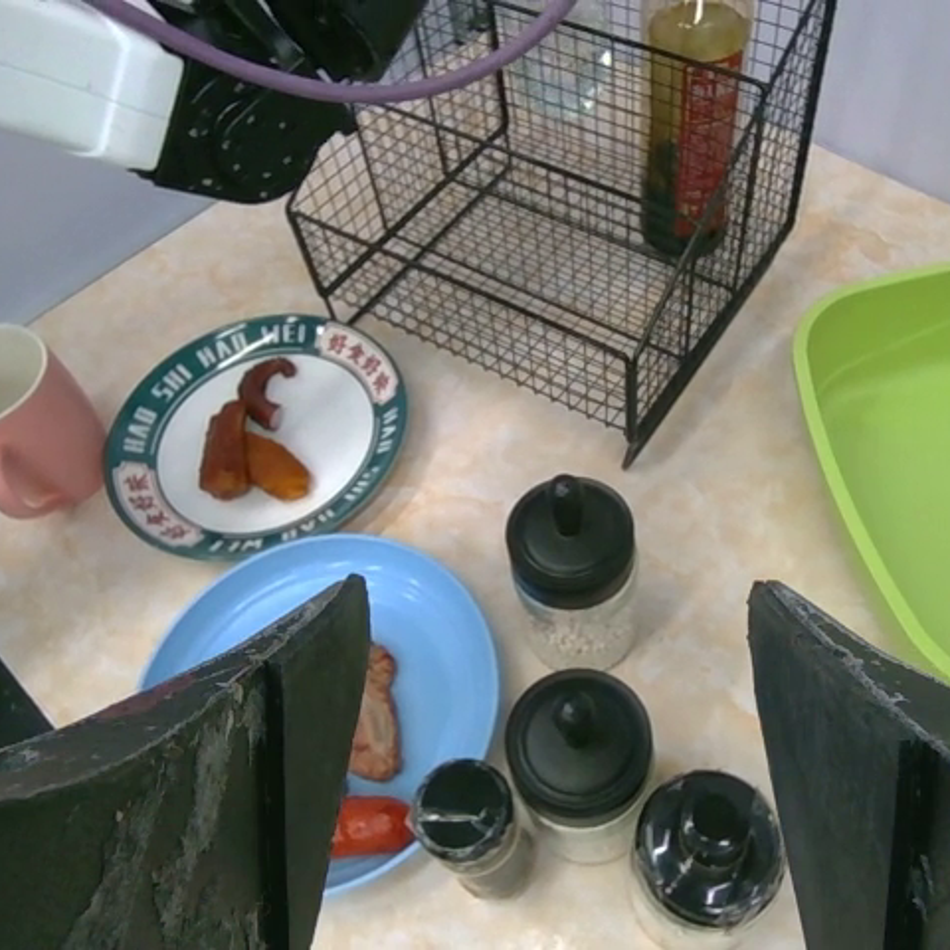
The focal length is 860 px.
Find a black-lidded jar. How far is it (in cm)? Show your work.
Position in the image: (576, 733)
Opposite edges: (509, 766), (652, 766)
Apparent size = 652 - 509 = 143 px
Physical size: about 5.8 cm
Depth = focal length * physical size / apparent size = 860 * 5.8 / 143 = 34.9 cm
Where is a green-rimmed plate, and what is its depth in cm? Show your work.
Position in the image: (337, 396)
Opposite edges: (106, 479), (404, 392)
Apparent size = sqrt((404 - 106)^2 + (479 - 392)^2) = 310 px
Physical size: about 19.8 cm
Depth = focal length * physical size / apparent size = 860 * 19.8 / 310 = 54.9 cm
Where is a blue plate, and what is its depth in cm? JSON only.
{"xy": [430, 632], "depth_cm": 49.0}
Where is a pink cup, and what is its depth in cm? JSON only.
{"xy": [40, 446], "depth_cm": 50.4}
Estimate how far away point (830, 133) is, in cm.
71.5
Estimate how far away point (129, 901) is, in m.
0.07
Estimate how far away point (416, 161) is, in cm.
73.4
